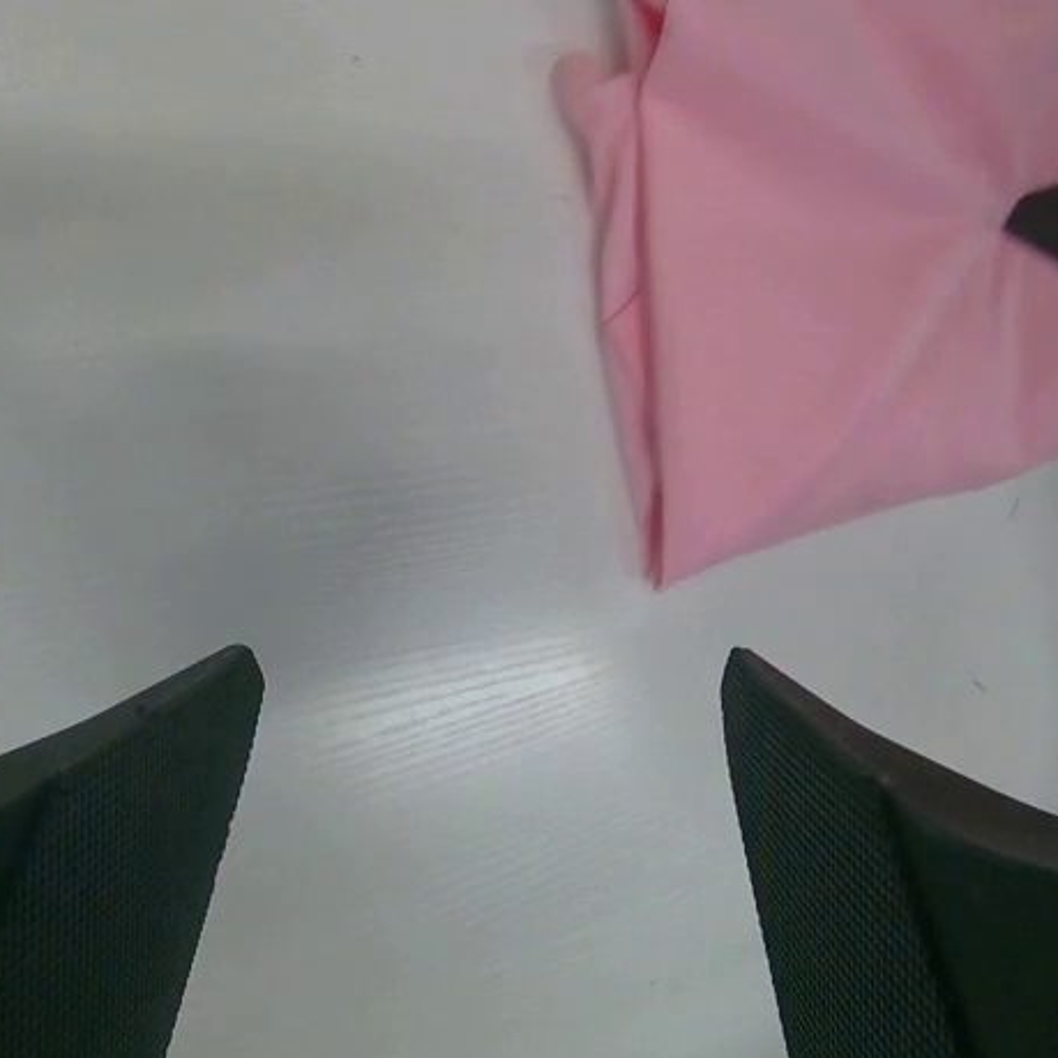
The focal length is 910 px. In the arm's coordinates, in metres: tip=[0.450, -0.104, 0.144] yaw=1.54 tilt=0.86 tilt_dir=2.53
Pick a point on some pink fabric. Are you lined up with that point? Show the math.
Pink fabric: pixel (835, 346)
Spot straight below the gripper: (258, 546)
Error right in the image: about 0.208 m
Error up in the image: about 0.059 m
Image right, in the arm's axes = (cos(yaw), sin(yaw)) = (cos(1.54), sin(1.54)) = (0.031, 1.000)
Image up, in the arm's axes = (-sin(yaw), cos(yaw)) = (-1.000, 0.031)
Move = error right * image right + error up * image up = 0.208 * (0.031, 1.000) + 0.059 * (-1.000, 0.031) = (-0.053, 0.210) m
New position = tip + move = (0.450, -0.104) + (-0.053, 0.210) = (0.397, 0.106) m
Length of the move = sqrt((-0.053)^2 + 0.210^2) = 0.217 m
Lined up (within 0.02 m)? 0.217 >= 0.02, so no
